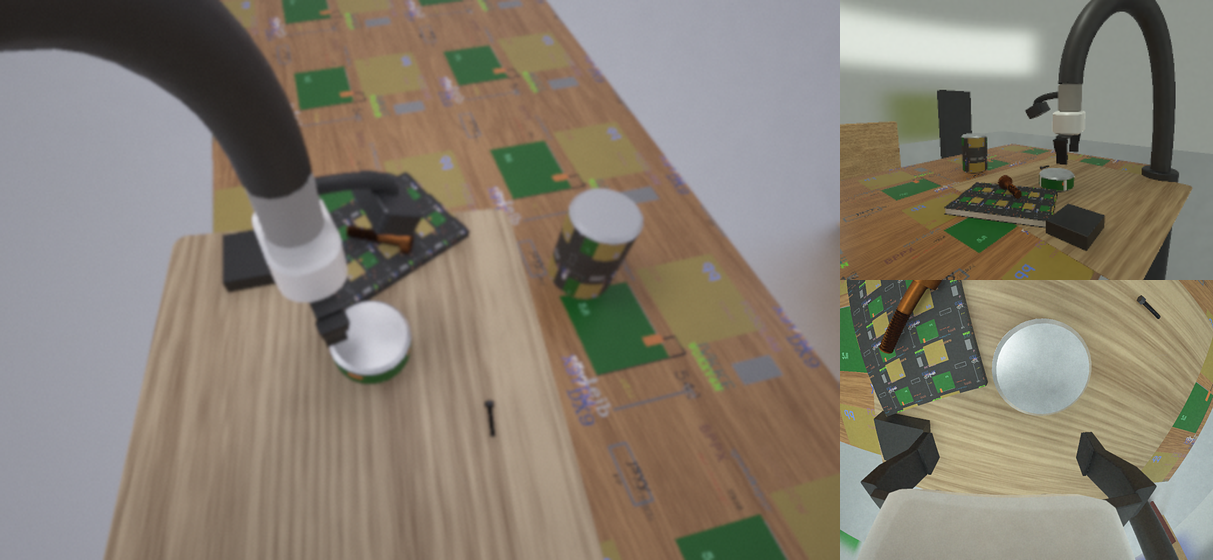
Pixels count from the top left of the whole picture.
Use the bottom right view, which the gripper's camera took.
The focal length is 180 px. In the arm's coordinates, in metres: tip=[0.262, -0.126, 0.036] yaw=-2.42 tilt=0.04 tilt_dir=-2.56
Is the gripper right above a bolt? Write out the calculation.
Bolt: at (905, 312)
Going straight down, the gripper lands at: (1007, 396)
Error right in the picture: about -0.083 m
Error up in the picture: about 0.093 m
Picture right, in the arm's axes = (cos(yaw), sin(yaw)) = (cos(-2.42), sin(-2.42)) = (-0.751, -0.661)
Picture up, in the arm's axes = (-sin(yaw), cos(yaw)) = (0.661, -0.751)
Move = error right * picture right + error up * picture up = -0.083 * (-0.751, -0.661) + 0.093 * (0.661, -0.751) = (0.124, -0.015) m
New position = tip + move = (0.262, -0.126) + (0.124, -0.015) = (0.386, -0.141) m
Length of the move = sqrt(0.124^2 + (-0.015)^2) = 0.125 m
Lined up (within 0.02 m)? 0.125 >= 0.02, so no
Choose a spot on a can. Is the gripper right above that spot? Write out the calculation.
Can: at (1041, 367)
Going straight down, the gripper lands at: (1007, 396)
Error right in the picture: about 0.029 m
Error up in the picture: about 0.039 m
Picture right, in the arm's axes = (cos(yaw), sin(yaw)) = (cos(-2.42), sin(-2.42)) = (-0.751, -0.661)
Picture up, in the arm's axes = (-sin(yaw), cos(yaw)) = (0.661, -0.751)
Move = error right * picture right + error up * picture up = 0.029 * (-0.751, -0.661) + 0.039 * (0.661, -0.751) = (0.004, -0.048) m
New position = tip + move = (0.262, -0.126) + (0.004, -0.048) = (0.266, -0.174) m
Length of the move = sqrt(0.004^2 + (-0.048)^2) = 0.048 m
Lined up (within 0.02 m)? 0.048 >= 0.02, so no
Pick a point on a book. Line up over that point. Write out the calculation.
Book: at (923, 346)
Going straight down, the gripper lands at: (1007, 396)
Error right in the picture: about -0.079 m
Error up in the picture: about 0.060 m
Picture right, in the arm's axes = (cos(yaw), sin(yaw)) = (cos(-2.42), sin(-2.42)) = (-0.751, -0.661)
Picture up, in the arm's axes = (-sin(yaw), cos(yaw)) = (0.661, -0.751)
Move = error right * picture right + error up * picture up = -0.079 * (-0.751, -0.661) + 0.060 * (0.661, -0.751) = (0.099, 0.007) m
New position = tip + move = (0.262, -0.126) + (0.099, 0.007) = (0.361, -0.119) m
Length of the move = sqrt(0.099^2 + 0.007^2) = 0.099 m
Lined up before moving (within 0.02 m)? 0.099 >= 0.02, so no
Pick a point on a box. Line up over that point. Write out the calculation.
Box: at (898, 432)
Going straight down, the gripper lands at: (1007, 396)
Error right in the picture: about -0.130 m
Error up in the picture: about -0.028 m
Picture right, in the arm's axes = (cos(yaw), sin(yaw)) = (cos(-2.42), sin(-2.42)) = (-0.751, -0.661)
Picture up, in the arm's axes = (-sin(yaw), cos(yaw)) = (0.661, -0.751)
Move = error right * picture right + error up * picture up = -0.130 * (-0.751, -0.661) + (-0.028) * (0.661, -0.751) = (0.079, 0.107) m
New position = tip + move = (0.262, -0.126) + (0.079, 0.107) = (0.341, -0.019) m
Length of the move = sqrt(0.079^2 + 0.107^2) = 0.133 m
Lined up before moving (within 0.02 m)? 0.133 >= 0.02, so no
